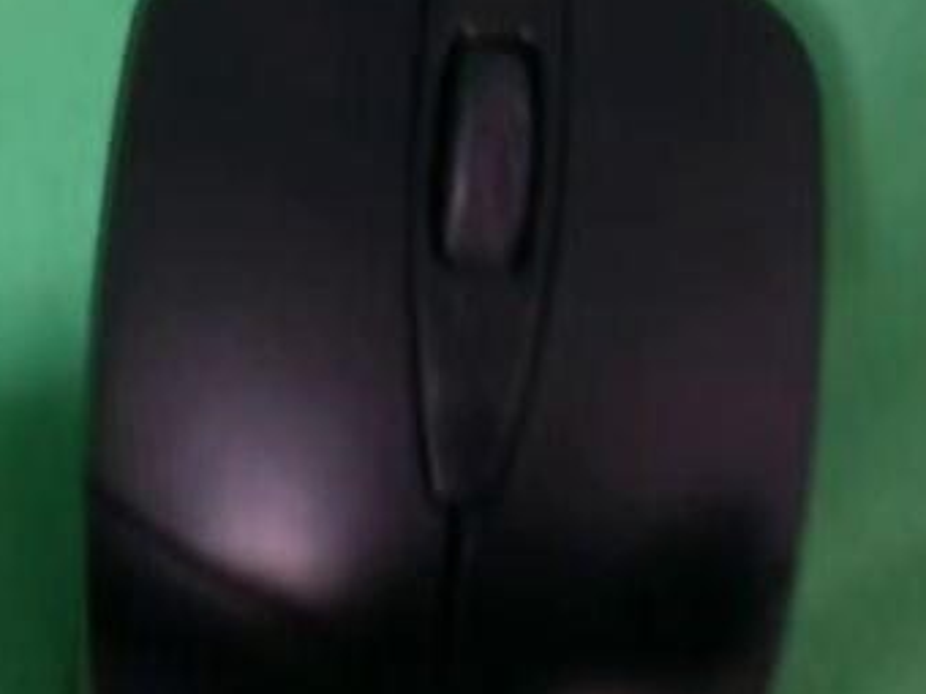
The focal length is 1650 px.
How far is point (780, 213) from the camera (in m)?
0.137
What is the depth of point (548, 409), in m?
0.133
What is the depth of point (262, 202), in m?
0.134
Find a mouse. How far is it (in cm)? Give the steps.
Position in the image: (456, 327)
Opposite edges: (100, 265), (821, 288)
Apparent size = sqrt((821 - 100)**2 + (288 - 265)**2) = 721 px
True size ~ 5.9 cm
Depth = focal length * true size / apparent size = 1650 * 5.9 / 721 = 13.5 cm
